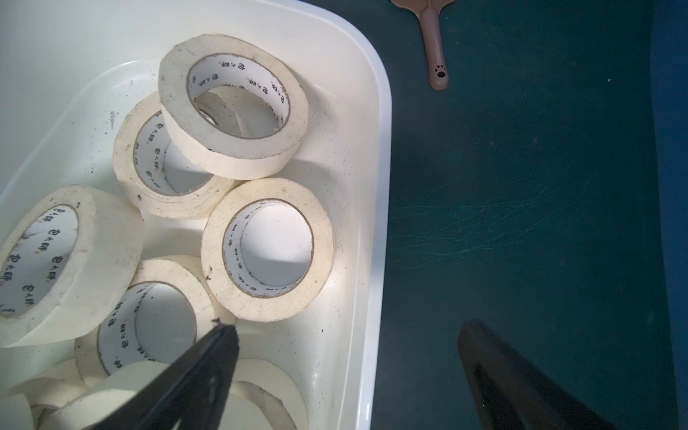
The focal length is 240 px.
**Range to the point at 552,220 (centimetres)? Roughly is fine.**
27 centimetres.

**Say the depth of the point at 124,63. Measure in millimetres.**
241 millimetres.

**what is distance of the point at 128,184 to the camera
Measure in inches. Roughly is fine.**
9 inches.

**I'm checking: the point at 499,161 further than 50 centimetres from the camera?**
No.

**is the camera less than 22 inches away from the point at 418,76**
Yes.

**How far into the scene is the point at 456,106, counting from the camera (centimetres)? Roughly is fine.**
28 centimetres.

